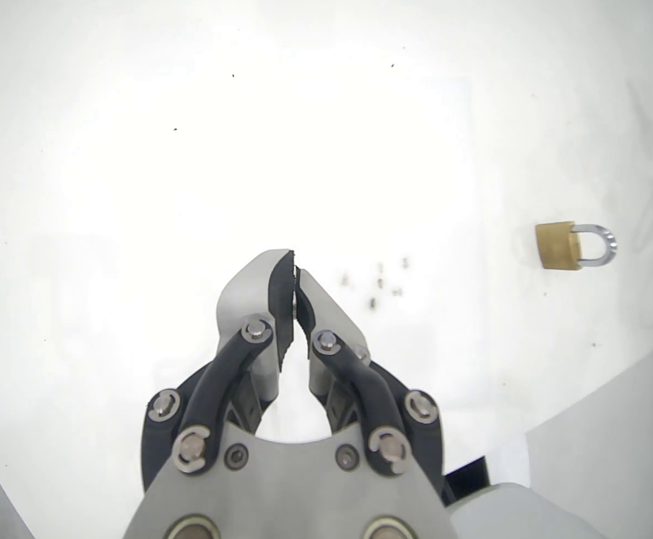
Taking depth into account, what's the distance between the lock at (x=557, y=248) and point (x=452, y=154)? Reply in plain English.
Taking depth into account, the lock at (x=557, y=248) and point (x=452, y=154) are 0.133 meters apart.
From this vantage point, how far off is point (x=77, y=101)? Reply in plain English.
The range from the camera to point (x=77, y=101) is 0.175 meters.
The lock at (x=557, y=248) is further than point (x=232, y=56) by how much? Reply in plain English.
The camera's distance to the lock at (x=557, y=248) is greater than its distance to point (x=232, y=56) by 0.056 meters.
